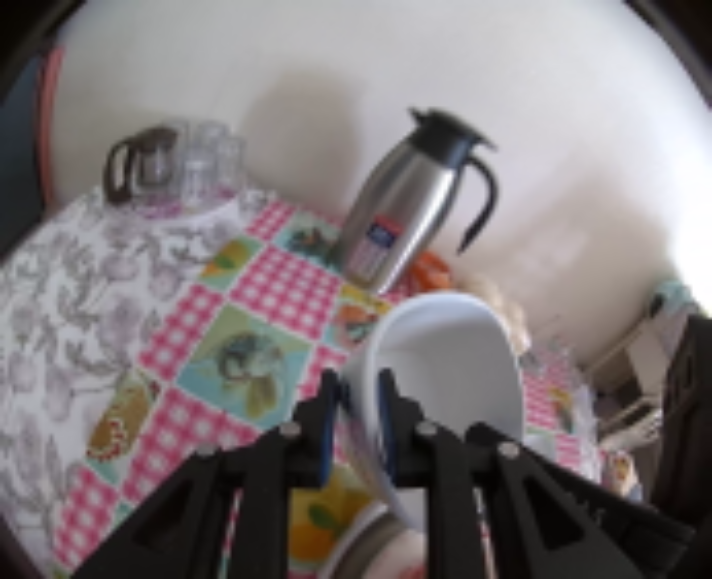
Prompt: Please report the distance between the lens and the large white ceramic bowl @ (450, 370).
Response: 0.168 meters

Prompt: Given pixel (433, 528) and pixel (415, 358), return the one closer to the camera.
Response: pixel (433, 528)

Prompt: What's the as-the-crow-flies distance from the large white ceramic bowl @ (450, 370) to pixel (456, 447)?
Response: 0.105 meters

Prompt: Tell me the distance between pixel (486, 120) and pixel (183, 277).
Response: 0.516 meters

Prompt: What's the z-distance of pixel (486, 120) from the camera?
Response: 0.341 meters

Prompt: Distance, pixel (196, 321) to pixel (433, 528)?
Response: 0.293 meters

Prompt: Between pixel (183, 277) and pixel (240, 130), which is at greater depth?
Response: pixel (240, 130)

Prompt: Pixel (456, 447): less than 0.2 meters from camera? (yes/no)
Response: yes

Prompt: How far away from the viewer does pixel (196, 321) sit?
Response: 0.265 meters

